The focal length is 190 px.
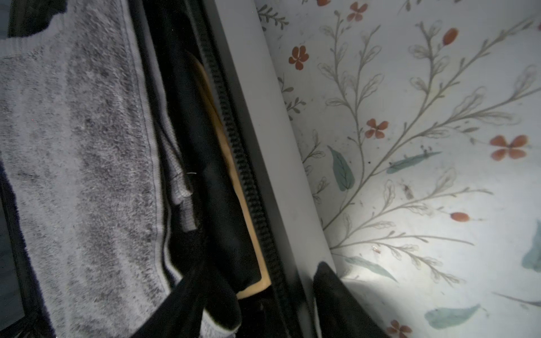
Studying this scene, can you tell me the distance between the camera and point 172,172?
0.334ft

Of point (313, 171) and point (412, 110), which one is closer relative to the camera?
point (412, 110)

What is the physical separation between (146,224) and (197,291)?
0.174 ft

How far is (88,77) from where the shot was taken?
10.5cm

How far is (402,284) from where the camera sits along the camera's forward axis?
13.5cm

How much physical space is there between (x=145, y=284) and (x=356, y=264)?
0.149 meters

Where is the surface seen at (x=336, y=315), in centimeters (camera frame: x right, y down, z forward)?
(2.8, 5.2, 7.0)

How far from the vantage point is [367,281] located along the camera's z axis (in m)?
0.148

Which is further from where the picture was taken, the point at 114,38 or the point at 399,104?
the point at 399,104

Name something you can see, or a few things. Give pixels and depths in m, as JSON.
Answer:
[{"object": "folded grey towel", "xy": [73, 146], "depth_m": 0.118}]

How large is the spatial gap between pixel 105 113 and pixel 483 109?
20.9 cm

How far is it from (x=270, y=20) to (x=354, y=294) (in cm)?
22.6

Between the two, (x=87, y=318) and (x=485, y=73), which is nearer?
(x=485, y=73)

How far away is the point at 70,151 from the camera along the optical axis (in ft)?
0.394

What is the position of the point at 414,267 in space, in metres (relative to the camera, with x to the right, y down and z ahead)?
(0.106, 0.066, 0.130)

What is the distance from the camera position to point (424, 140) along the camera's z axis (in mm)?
119

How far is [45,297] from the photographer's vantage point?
0.160 metres

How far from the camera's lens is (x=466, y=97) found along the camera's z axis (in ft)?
0.351
